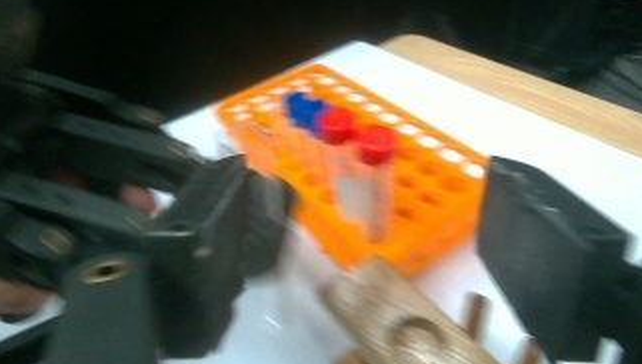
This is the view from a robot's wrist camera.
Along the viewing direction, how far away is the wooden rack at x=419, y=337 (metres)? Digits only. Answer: 0.175
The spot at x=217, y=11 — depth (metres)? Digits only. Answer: 1.010
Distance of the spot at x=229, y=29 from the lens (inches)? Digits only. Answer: 41.4
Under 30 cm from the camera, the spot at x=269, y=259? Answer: Yes
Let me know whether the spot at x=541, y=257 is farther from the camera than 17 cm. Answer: No
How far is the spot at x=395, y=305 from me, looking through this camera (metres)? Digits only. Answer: 0.185
